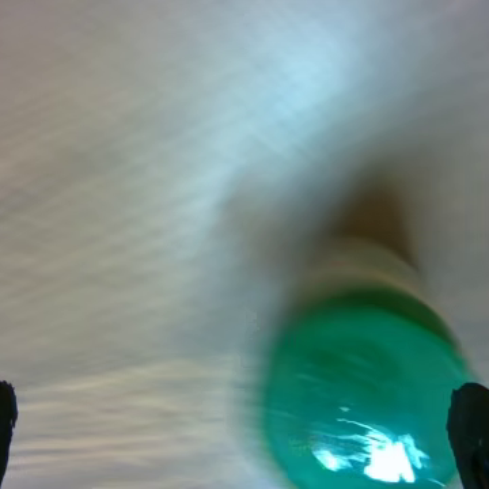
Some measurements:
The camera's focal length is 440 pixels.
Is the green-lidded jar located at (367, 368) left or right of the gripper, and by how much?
Should be 3.2 cm right.
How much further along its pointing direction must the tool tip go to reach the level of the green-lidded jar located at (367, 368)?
About 1.7 cm.
